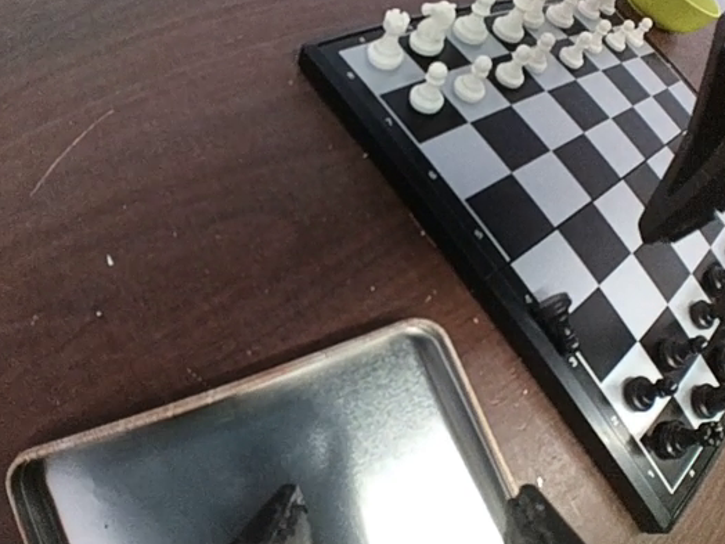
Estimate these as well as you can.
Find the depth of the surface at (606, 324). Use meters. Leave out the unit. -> 0.181
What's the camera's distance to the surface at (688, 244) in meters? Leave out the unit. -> 0.211
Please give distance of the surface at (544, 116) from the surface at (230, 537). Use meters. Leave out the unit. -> 0.236
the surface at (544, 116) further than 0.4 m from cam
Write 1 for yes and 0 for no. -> 0
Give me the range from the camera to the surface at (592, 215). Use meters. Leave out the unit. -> 0.203
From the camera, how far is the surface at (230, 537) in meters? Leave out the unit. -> 0.138
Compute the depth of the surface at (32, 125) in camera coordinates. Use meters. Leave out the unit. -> 0.181
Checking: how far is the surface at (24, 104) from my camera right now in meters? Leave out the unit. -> 0.184
